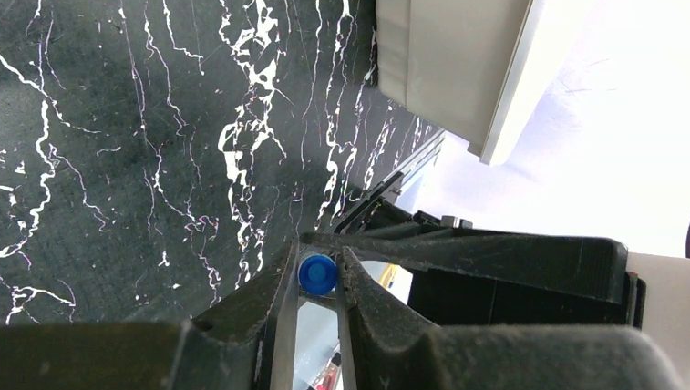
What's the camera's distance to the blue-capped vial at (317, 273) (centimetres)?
12.8 cm, roughly.

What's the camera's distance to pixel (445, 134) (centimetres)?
82.4 cm, roughly.

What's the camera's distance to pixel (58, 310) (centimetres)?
21.4 cm, roughly.

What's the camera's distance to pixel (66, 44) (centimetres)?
15.9 cm, roughly.

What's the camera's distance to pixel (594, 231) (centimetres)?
74.3 cm, roughly.

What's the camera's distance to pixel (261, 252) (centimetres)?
39.2 cm, roughly.

